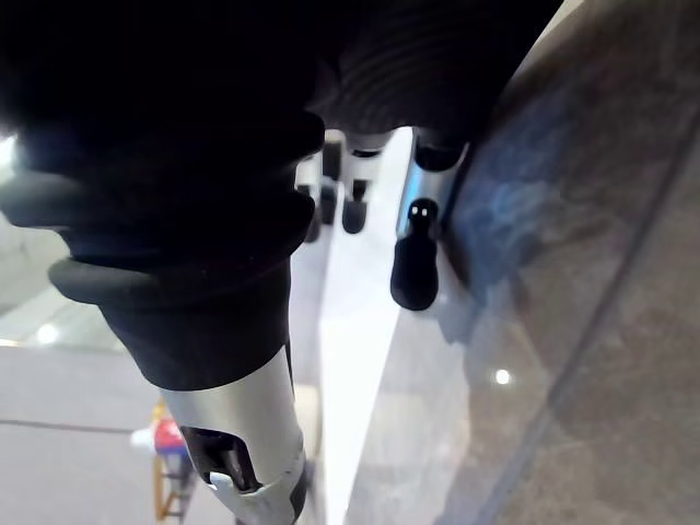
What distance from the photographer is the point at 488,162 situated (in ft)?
0.312

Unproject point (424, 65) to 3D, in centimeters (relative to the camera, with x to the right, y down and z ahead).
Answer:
(1.6, -4.0, 6.4)

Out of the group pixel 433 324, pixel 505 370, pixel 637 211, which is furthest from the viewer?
pixel 433 324

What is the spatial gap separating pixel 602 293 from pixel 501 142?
0.159ft

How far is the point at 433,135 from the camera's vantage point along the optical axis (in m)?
0.090

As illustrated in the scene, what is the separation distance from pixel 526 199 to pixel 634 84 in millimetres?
29

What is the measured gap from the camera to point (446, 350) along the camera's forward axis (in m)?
0.117

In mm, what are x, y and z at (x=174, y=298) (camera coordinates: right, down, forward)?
(-27, 4, 54)

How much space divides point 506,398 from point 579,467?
0.020m

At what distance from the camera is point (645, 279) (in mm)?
57

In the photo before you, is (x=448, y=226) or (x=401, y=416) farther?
(x=401, y=416)

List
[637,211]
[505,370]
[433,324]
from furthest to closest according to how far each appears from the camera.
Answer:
[433,324], [505,370], [637,211]

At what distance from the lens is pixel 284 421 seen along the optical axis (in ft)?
0.257

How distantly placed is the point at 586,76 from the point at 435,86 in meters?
0.030

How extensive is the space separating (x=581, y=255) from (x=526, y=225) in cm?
1.6

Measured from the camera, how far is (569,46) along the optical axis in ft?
0.231

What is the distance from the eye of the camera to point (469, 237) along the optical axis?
0.103 m

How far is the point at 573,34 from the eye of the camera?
69 millimetres

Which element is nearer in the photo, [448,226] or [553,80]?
[553,80]

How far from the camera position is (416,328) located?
0.466 feet

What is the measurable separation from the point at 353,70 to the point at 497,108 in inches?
1.98

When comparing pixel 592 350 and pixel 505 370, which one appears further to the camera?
pixel 505 370

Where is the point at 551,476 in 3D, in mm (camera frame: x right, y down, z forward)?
(47, 45, 74)
